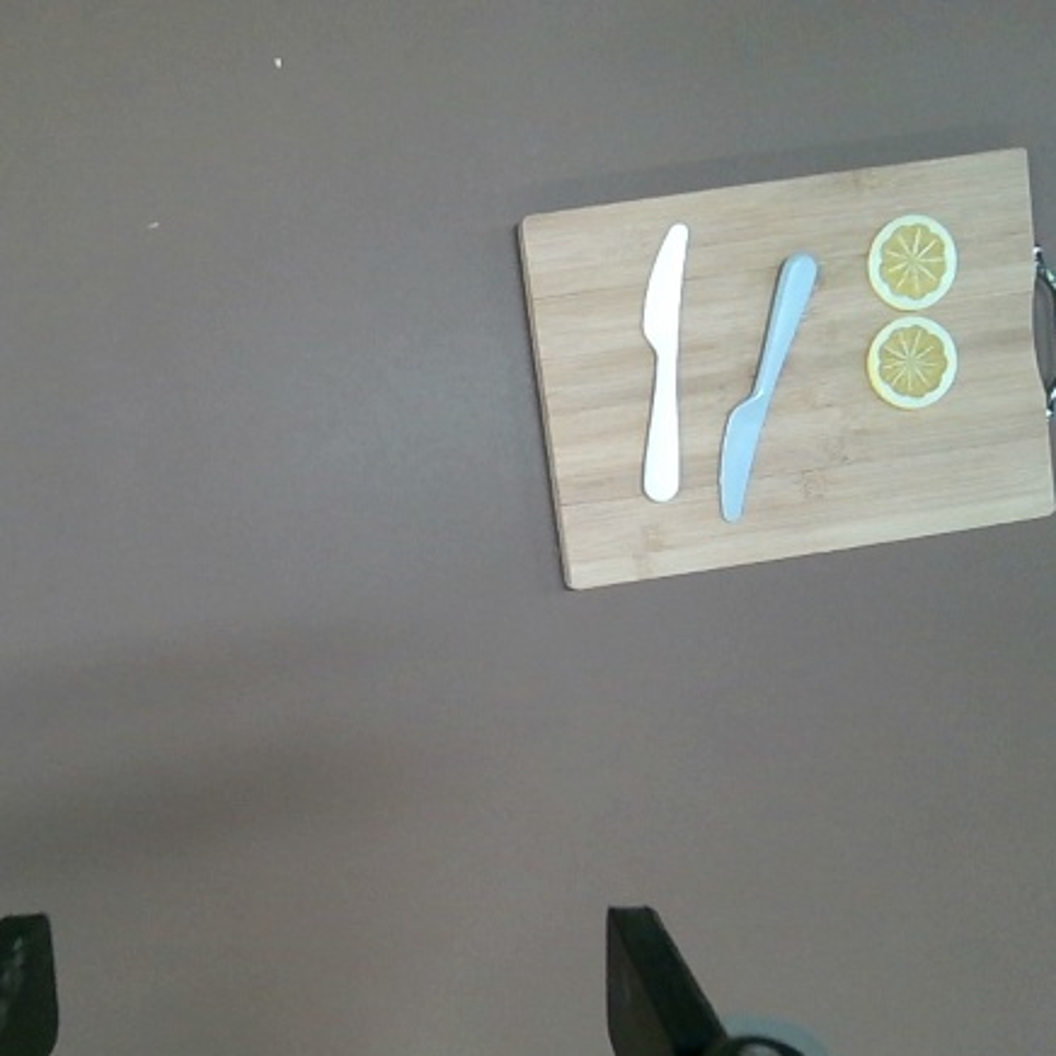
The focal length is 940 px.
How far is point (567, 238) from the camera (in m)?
0.583
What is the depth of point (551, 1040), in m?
0.643
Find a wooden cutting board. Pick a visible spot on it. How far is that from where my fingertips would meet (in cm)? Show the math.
Where the fingertips would meet: at (331, 926), depth: about 16.4 cm
Wooden cutting board: at (853, 471), depth: about 60.8 cm
Ahead = object depth - fingertip depth = 60.8 - 16.4 = 44.4 cm
Right of the fingertips: about 31.1 cm
Down from the fingertips: about -13.4 cm
Straight-line distance = sqrt(ahead^2 + right^2 + down^2) = sqrt(44.4^2 + 31.1^2 + (-13.4)^2) = 55.8 cm
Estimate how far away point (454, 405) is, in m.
0.604
